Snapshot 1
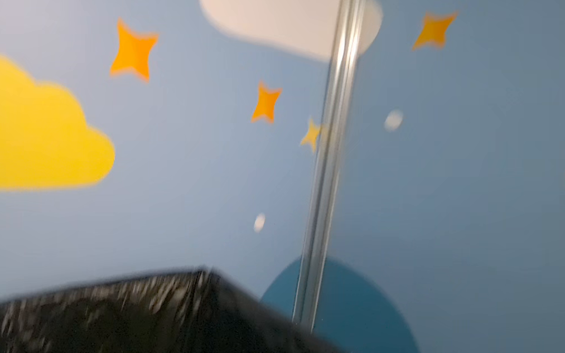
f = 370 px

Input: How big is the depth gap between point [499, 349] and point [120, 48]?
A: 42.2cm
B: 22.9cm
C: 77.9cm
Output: B
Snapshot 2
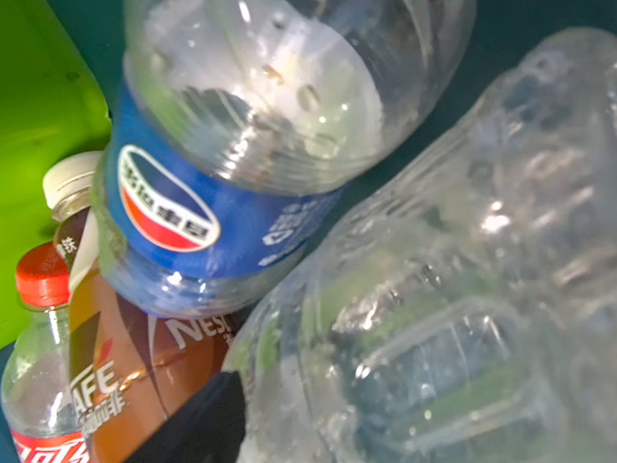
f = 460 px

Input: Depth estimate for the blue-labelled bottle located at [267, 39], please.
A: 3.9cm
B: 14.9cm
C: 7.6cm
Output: C
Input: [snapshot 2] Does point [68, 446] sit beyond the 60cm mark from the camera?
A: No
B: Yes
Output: A
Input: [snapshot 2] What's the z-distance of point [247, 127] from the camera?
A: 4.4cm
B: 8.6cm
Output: B
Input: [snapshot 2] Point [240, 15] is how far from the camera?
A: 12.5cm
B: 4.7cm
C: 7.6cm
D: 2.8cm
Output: C
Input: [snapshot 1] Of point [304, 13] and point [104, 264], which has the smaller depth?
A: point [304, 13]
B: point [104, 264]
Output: B
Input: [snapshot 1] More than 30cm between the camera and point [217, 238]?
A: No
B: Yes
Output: B
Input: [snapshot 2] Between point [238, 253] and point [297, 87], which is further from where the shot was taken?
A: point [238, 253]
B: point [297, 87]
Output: A
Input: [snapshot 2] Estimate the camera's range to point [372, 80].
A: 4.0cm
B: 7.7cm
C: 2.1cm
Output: B
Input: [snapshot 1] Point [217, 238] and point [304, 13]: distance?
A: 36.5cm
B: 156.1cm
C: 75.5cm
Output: A
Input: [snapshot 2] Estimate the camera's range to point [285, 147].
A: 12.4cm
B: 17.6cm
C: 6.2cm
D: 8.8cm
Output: D
